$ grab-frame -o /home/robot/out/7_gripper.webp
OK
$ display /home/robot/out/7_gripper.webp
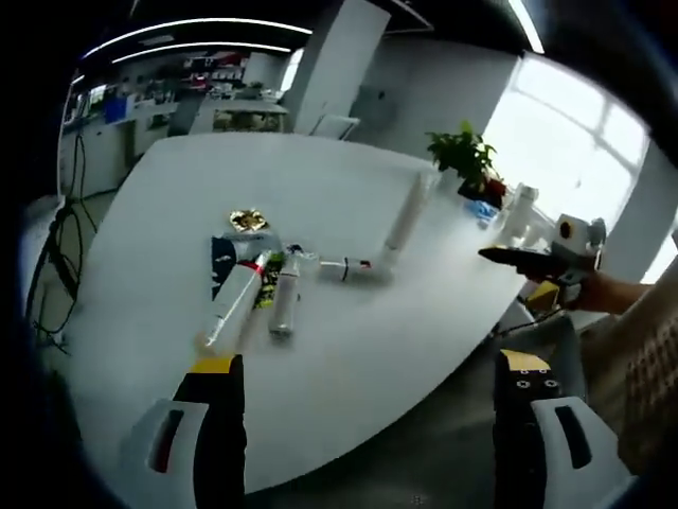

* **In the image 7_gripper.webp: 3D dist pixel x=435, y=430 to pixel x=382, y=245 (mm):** 348
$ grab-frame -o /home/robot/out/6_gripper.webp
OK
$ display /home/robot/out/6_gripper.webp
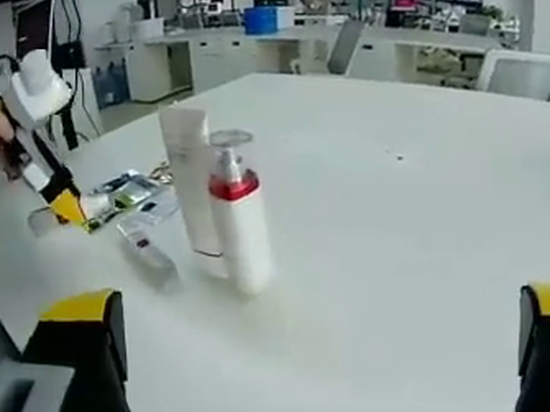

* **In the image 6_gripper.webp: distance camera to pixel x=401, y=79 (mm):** 2446
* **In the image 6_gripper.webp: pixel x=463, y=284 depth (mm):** 319
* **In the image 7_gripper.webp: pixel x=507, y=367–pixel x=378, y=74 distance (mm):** 3804
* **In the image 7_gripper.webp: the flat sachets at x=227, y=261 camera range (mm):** 284
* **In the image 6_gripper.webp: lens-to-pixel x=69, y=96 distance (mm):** 344
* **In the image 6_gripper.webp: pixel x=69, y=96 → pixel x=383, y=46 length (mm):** 2261
